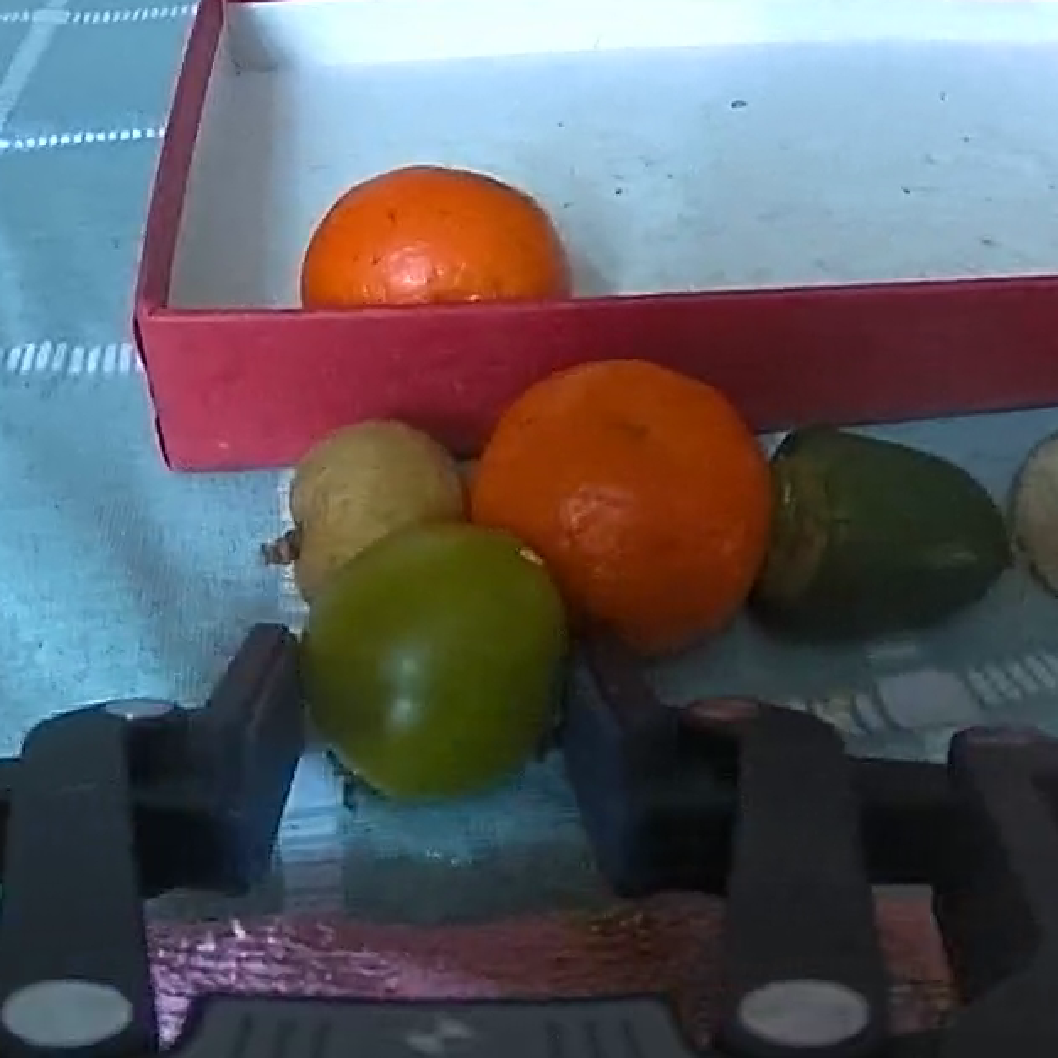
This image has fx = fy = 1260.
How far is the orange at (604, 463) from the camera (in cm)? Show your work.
Real size ≈ 4.2 cm
Edges: (528, 392), (745, 594)
Apparent size = sqrt((745 - 528)^2 + (594 - 392)^2) = 296 px
Distance = focal length * real size / apparent size = 1260 * 4.2 / 296 = 17.9 cm
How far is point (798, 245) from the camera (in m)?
0.27
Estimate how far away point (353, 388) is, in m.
0.20
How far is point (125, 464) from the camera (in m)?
0.22
